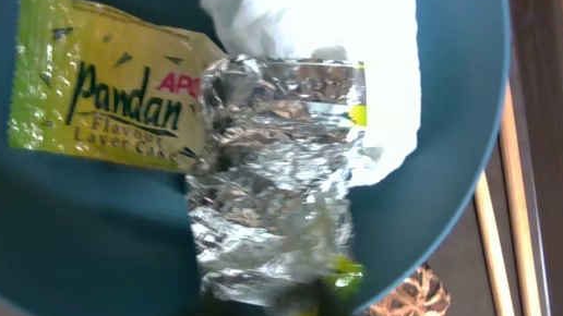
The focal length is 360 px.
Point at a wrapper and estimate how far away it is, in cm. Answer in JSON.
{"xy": [108, 67], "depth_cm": 12.5}
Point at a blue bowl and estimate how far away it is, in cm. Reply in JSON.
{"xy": [60, 228], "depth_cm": 12.2}
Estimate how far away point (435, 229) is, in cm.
12.1
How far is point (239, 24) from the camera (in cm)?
11.8
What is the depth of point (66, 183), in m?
0.13
